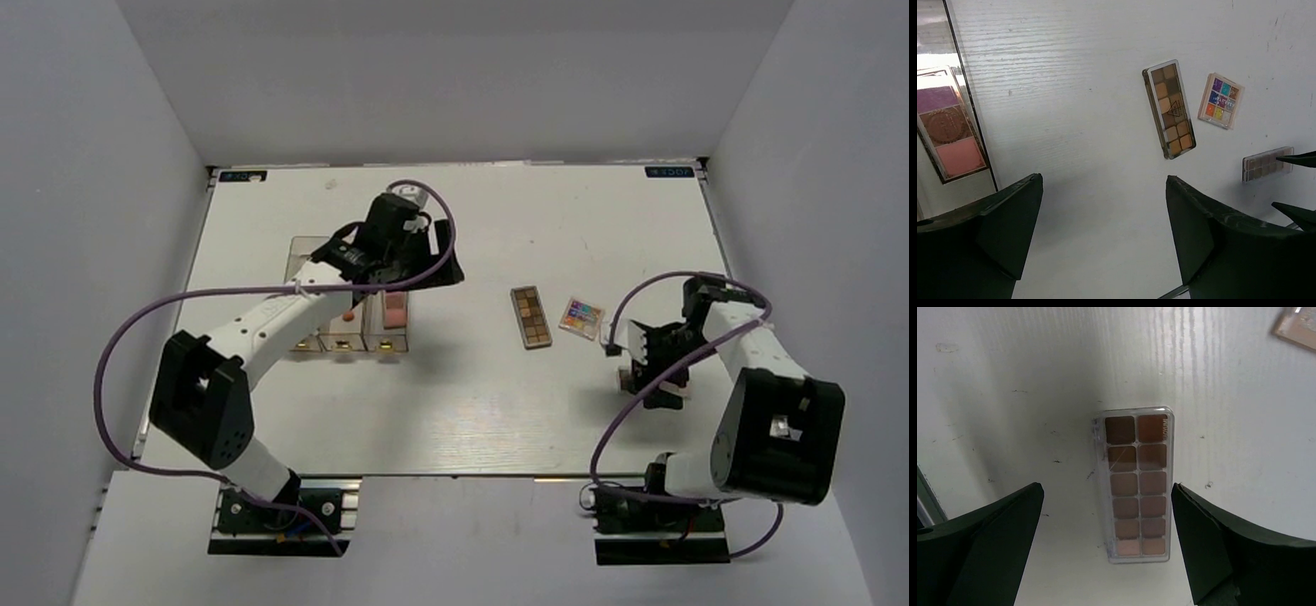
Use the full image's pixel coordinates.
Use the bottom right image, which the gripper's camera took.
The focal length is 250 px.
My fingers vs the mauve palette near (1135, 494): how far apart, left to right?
2.0cm to the right
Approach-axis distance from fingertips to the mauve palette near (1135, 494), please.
1.4cm
